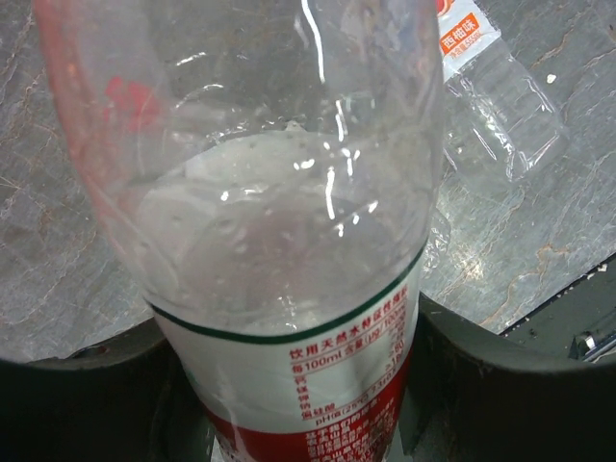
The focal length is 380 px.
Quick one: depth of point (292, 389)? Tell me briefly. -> That's 6.8 centimetres.
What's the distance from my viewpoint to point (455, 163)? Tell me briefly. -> It's roughly 28.0 centimetres from the lens.
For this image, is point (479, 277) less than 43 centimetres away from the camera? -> Yes
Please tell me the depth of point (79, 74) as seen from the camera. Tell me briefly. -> About 25.9 centimetres.
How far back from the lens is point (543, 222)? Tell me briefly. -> Its depth is about 29.7 centimetres.
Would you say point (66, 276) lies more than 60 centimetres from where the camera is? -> No
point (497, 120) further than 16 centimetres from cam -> Yes
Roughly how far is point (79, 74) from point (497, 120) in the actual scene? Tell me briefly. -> About 27.5 centimetres.
